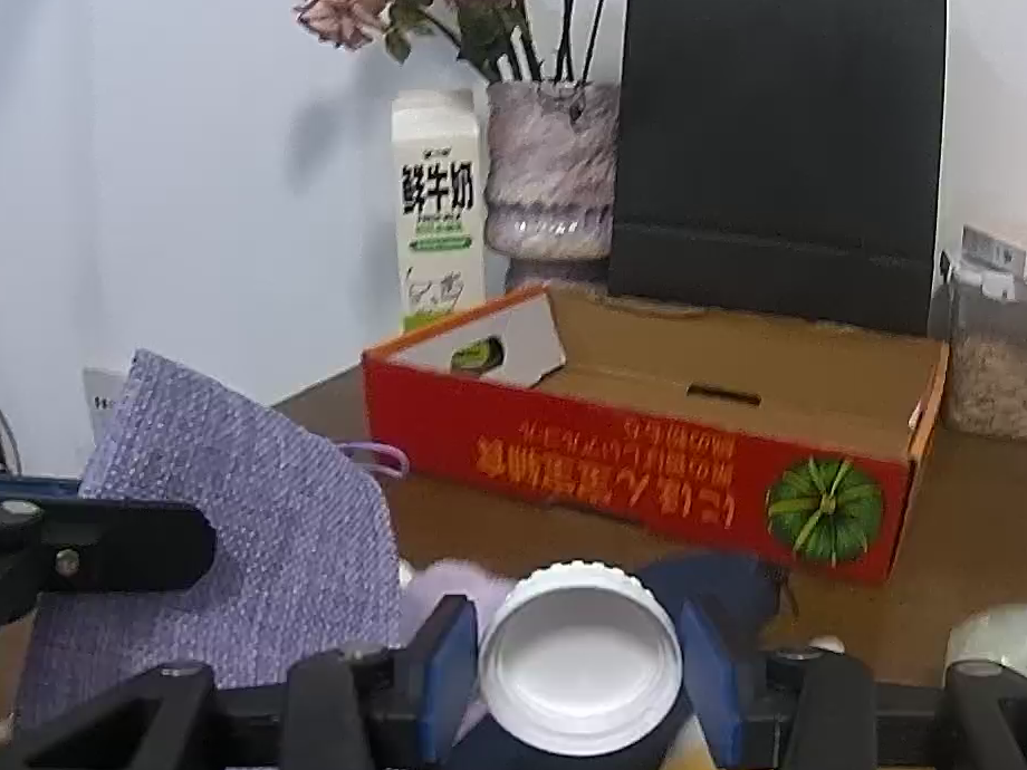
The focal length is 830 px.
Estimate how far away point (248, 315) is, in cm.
100.1
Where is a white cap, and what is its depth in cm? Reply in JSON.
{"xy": [579, 665], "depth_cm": 15.0}
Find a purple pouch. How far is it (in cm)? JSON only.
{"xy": [300, 579], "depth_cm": 19.8}
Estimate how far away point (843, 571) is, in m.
0.393
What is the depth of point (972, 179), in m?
0.621
